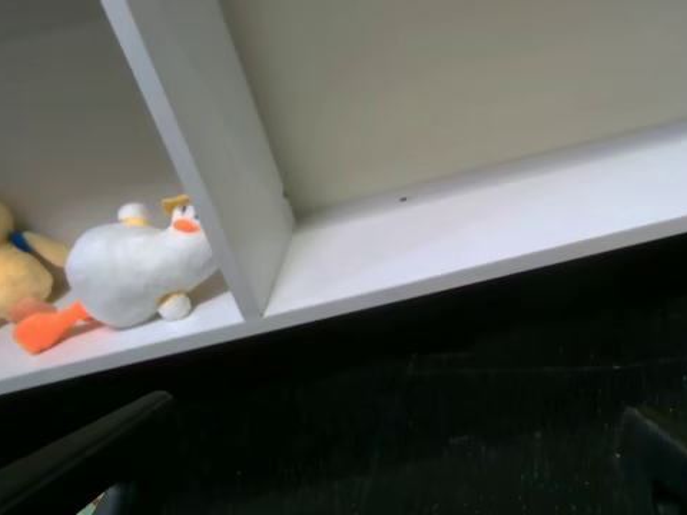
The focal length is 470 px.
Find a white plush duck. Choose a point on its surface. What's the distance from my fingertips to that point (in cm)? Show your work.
Where the fingertips would meet: pixel (405, 405), depth ≈ 9.9 cm
White plush duck: pixel (138, 265), depth ≈ 32.2 cm
Ahead = object depth - fingertip depth = 32.2 - 9.9 = 22.3 cm
Right of the fingertips ≈ -18.4 cm
Down from the fingertips ≈ -2.8 cm
Straight-line distance = √(ahead² + right² + down²) = √(22.3² + (-18.4)² + (-2.8)²) = 29.0 cm
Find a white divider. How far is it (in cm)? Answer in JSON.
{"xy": [172, 33], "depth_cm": 27.8}
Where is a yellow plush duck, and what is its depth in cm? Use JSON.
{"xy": [3, 279], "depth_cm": 39.4}
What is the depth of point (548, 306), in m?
0.41
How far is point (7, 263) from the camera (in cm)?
39.9
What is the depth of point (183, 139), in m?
0.26
